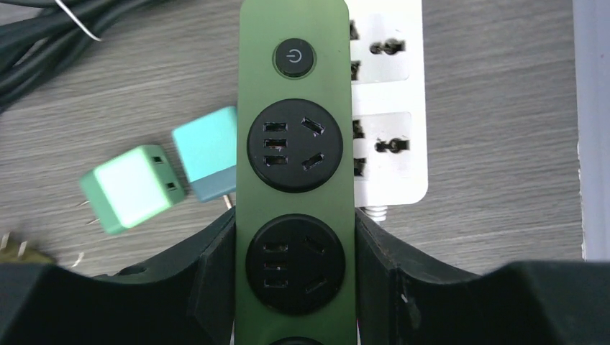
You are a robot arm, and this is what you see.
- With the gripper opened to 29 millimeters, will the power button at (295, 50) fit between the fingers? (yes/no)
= yes
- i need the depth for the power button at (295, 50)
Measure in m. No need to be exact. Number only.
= 0.12
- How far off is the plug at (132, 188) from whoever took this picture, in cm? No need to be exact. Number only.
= 18
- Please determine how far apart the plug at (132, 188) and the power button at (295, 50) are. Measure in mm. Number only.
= 125
